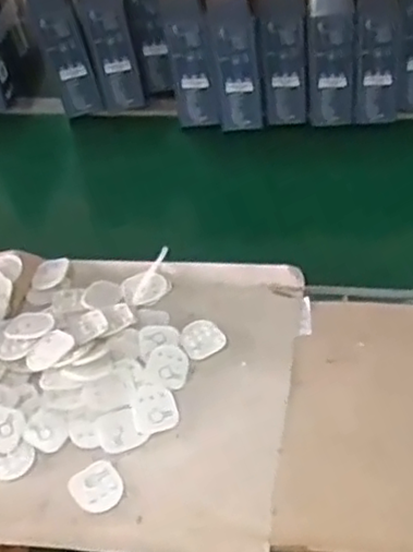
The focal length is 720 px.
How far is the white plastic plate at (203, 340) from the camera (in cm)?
92.2
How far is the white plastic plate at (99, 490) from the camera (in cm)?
79.4
